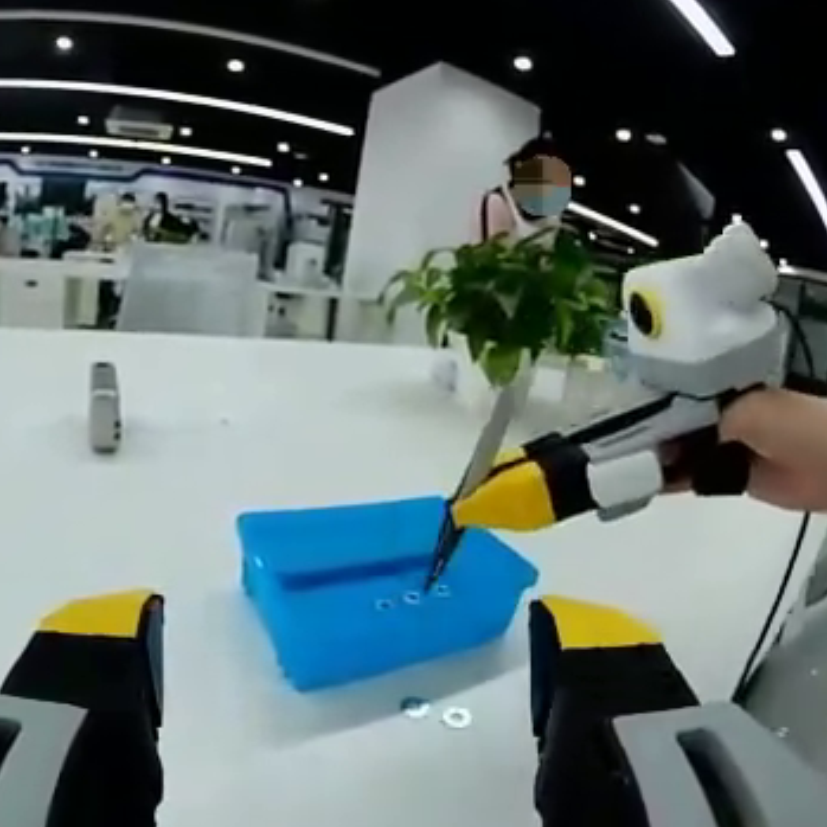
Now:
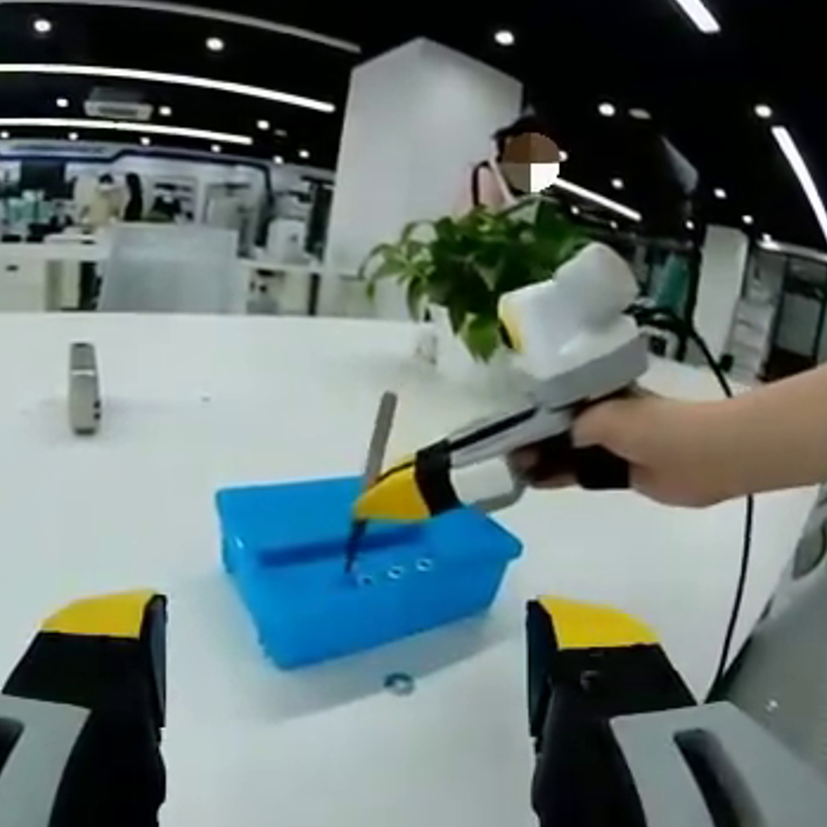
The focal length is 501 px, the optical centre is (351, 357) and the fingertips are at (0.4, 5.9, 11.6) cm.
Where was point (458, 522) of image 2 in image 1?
[475, 548]
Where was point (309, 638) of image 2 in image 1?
[327, 661]
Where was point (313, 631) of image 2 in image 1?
[332, 654]
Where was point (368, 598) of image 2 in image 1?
[386, 622]
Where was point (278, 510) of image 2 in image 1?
[299, 535]
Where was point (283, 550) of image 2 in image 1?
[303, 574]
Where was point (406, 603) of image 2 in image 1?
[423, 628]
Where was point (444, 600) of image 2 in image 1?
[460, 626]
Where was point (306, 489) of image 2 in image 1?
[327, 514]
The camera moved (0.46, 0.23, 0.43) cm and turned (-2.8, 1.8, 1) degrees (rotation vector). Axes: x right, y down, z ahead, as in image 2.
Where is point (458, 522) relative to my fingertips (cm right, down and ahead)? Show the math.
In image 1: (475, 548)
Lens distortion: too large to triangulate
Estimated depth ≈ 33.8 cm
Right of the camera ≈ 7.6 cm
Down from the camera ≈ 11.8 cm
Offset = (right, down, depth) - fingertips = (7.6, 11.8, 33.8) - (0.4, 5.9, 11.6) = (7.2, 5.9, 22.2) cm
Between the fingers? no
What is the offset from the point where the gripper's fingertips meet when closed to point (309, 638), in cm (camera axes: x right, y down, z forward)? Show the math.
In image 1: (327, 661)
Lens distortion: too large to triangulate
Estimated depth ≈ 22.4 cm
Right of the camera ≈ -2.1 cm
Down from the camera ≈ 14.2 cm
Offset = (right, down, depth) - fingertips = (-2.1, 14.2, 22.4) - (0.4, 5.9, 11.6) = (-2.5, 8.3, 10.8) cm
Between the fingers? no
